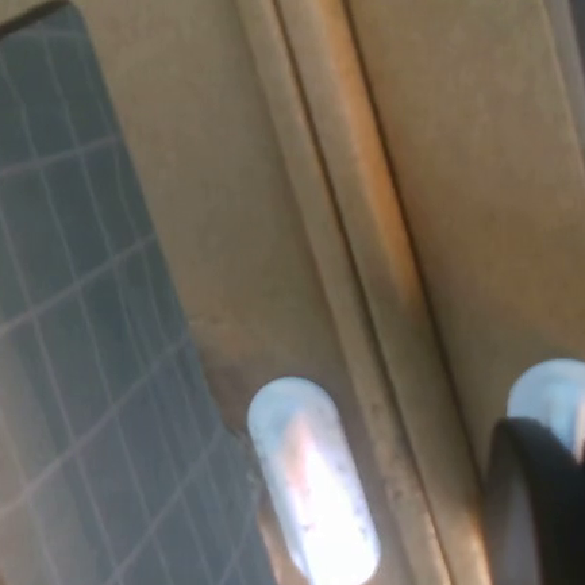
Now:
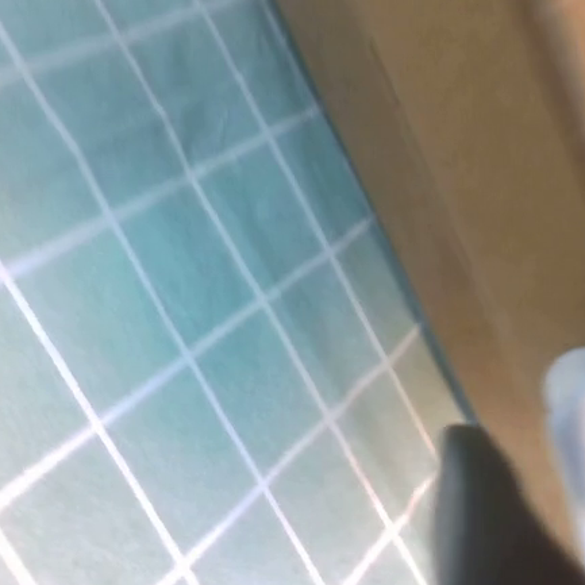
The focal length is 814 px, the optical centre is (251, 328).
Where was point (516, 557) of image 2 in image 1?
on the gripper
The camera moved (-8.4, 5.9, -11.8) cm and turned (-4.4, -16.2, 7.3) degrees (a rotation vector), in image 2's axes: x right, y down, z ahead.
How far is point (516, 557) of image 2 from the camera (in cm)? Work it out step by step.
Same point in image 1: it moves with the camera, so can't triangulate
Depth by eye ≈ 7.5 cm
